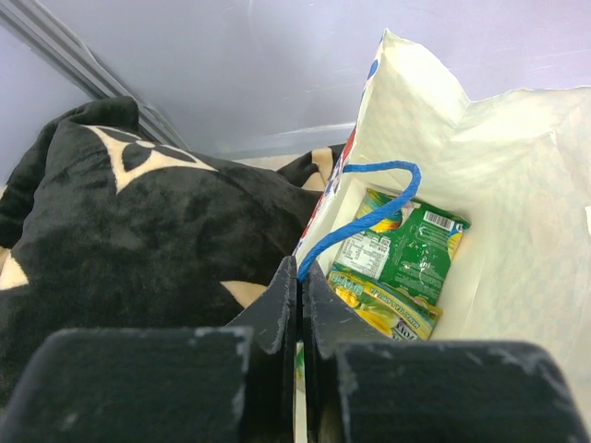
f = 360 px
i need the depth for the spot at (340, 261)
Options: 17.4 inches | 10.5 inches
17.4 inches
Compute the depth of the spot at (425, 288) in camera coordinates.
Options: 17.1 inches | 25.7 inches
17.1 inches
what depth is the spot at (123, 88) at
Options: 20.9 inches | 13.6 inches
20.9 inches
